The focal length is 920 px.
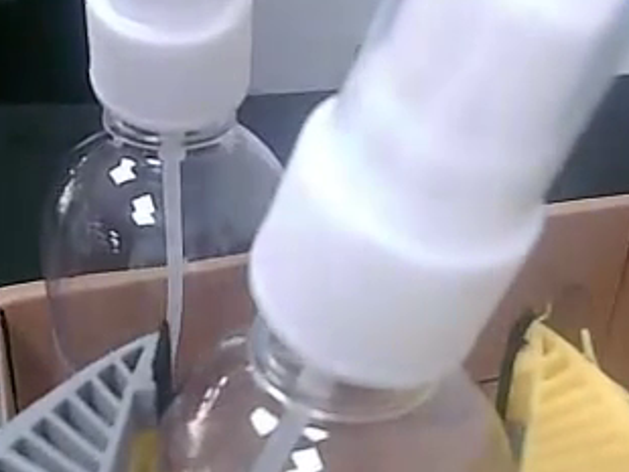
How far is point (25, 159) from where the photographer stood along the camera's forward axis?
1.110 ft

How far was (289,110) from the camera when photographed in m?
0.39

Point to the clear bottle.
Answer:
(421, 219)

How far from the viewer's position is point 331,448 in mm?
101

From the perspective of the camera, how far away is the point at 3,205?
31.3 cm

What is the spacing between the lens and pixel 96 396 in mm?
109

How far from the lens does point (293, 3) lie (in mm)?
1882

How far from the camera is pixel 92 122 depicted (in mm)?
367
